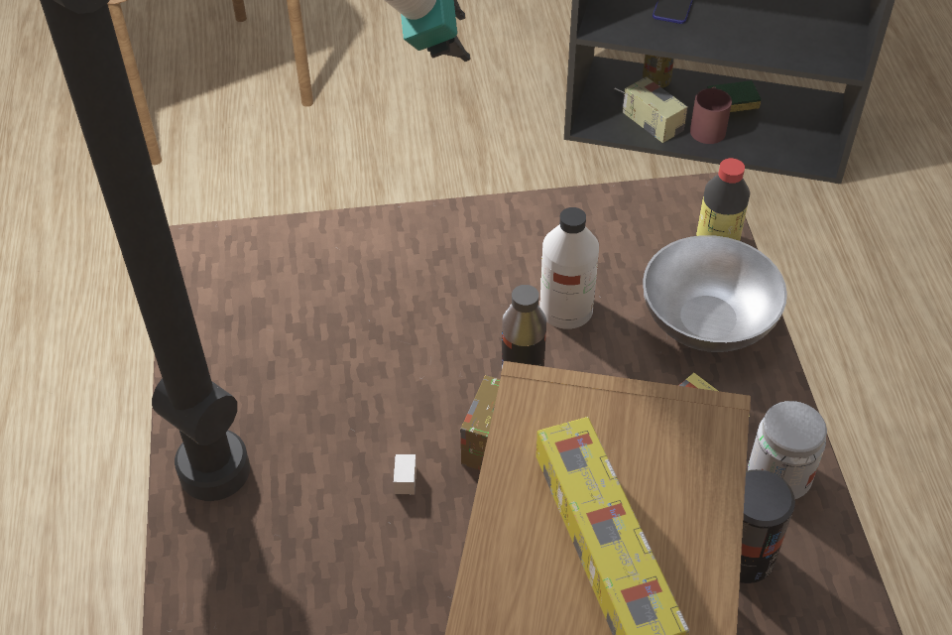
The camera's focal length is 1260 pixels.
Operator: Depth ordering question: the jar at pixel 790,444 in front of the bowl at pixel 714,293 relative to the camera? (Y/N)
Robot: Y.
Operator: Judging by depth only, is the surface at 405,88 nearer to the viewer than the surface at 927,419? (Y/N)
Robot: N.
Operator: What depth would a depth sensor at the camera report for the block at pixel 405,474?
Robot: 1.38 metres.
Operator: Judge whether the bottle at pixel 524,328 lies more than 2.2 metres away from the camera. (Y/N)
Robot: N.
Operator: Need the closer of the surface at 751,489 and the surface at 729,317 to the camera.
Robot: The surface at 751,489.
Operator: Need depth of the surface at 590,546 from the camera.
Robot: 0.95 metres.
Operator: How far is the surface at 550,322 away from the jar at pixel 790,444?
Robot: 0.35 metres.
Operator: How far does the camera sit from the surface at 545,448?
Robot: 1.01 metres.
